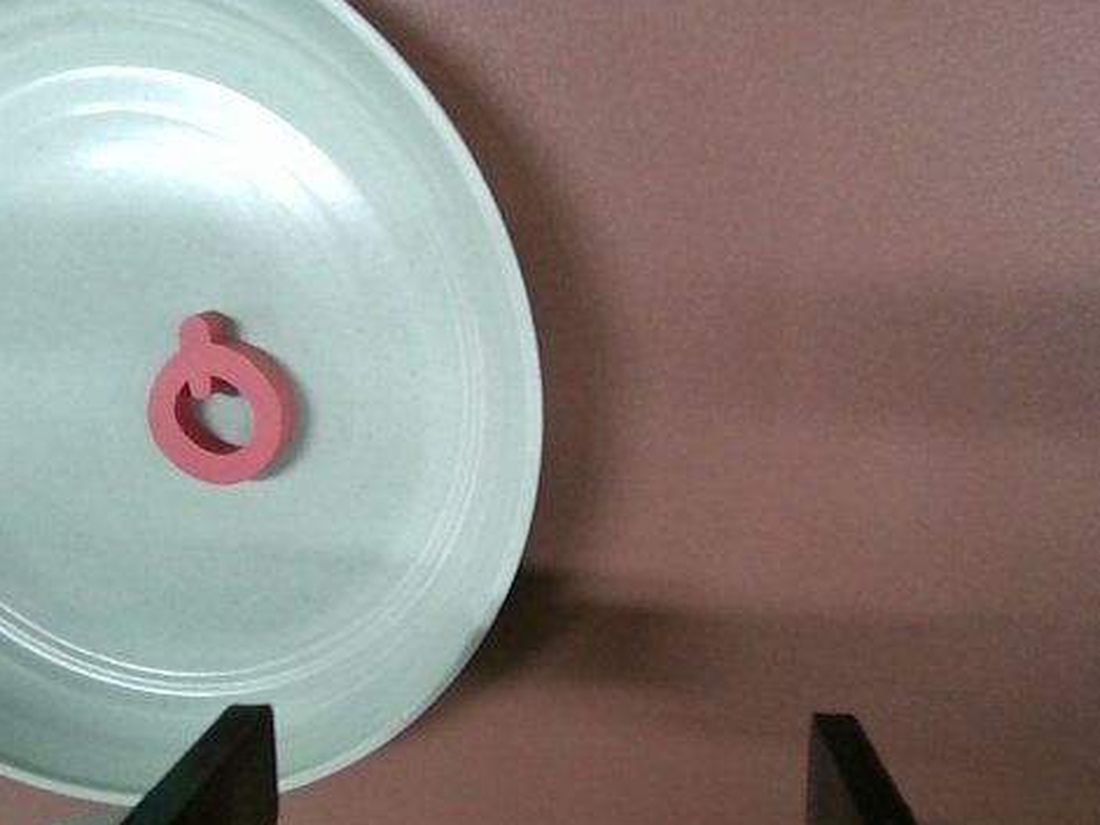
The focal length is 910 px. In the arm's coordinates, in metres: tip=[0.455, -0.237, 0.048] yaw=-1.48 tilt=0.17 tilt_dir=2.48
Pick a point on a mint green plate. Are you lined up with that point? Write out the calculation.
Mint green plate: pixel (36, 78)
Going straight down, the gripper lands at: (583, 624)
Offset right in the picture ~ -0.117 m
Offset up in the picture ~ 0.129 m
Picture right, in the arm's axes = (cos(yaw), sin(yaw)) = (cos(-1.48), sin(-1.48)) = (0.091, -0.996)
Picture up, in the arm's axes = (-sin(yaw), cos(yaw)) = (0.996, 0.091)
Move = offset right * picture right + offset up * picture up = -0.117 * (0.091, -0.996) + 0.129 * (0.996, 0.091) = (0.118, 0.128) m
Goal = tip + move = (0.455, -0.237) + (0.118, 0.128) = (0.573, -0.109) m
Distance to move = sqrt(0.118**2 + 0.128**2) = 0.174 m
Lined up (within 0.02 m)? 0.174 >= 0.02, so no
